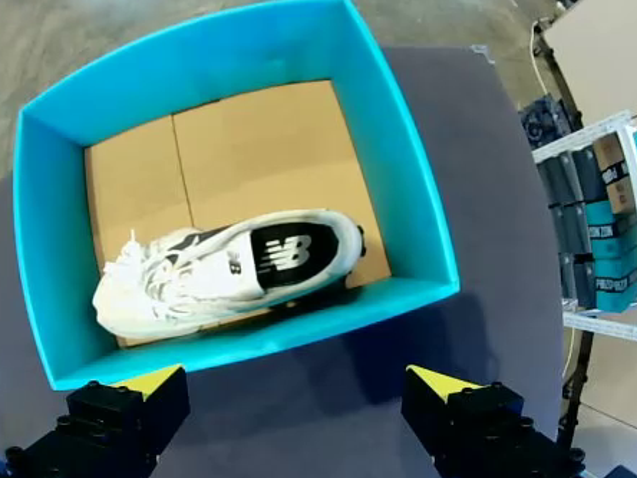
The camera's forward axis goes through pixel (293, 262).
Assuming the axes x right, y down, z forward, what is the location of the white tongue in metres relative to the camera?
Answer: -0.058, 0.011, 0.236
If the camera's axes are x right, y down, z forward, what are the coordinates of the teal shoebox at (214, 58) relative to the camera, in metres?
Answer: -0.088, -0.216, 0.261
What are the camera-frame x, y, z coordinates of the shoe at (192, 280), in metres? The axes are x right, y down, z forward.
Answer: -0.087, 0.016, 0.242
